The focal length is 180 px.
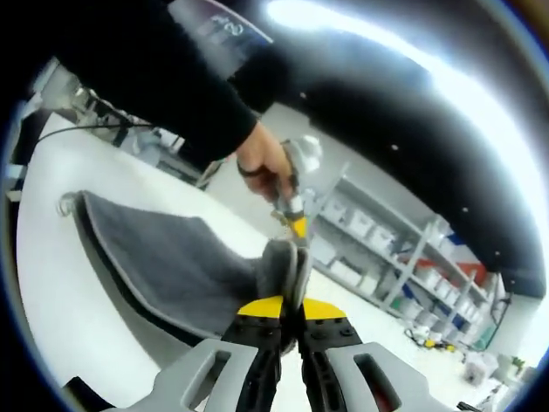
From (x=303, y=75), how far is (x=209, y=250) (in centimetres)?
291.7

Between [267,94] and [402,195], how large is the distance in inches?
121.39

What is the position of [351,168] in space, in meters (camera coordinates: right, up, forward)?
(1.249, 0.619, 2.818)

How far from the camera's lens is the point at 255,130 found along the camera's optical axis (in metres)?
0.281

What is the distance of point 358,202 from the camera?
2609 mm

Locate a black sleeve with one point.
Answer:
(154, 74)

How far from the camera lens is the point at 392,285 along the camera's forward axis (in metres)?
2.369

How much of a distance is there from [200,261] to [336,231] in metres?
2.654

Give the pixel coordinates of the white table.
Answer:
(58, 319)

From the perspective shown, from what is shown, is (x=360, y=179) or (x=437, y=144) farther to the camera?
(x=360, y=179)

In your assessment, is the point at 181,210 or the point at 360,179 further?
the point at 360,179

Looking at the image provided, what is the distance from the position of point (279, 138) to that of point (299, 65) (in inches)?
49.83

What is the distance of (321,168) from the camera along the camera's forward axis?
2866 millimetres

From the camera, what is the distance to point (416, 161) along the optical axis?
217.2 centimetres

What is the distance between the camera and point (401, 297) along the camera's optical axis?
2.278 metres

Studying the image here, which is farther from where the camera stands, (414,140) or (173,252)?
(414,140)

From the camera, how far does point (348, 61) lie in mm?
1632

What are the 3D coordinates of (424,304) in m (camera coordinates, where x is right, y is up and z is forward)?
(2.733, -1.805, 2.201)

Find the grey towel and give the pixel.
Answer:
[171,257]

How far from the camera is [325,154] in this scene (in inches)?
113.64
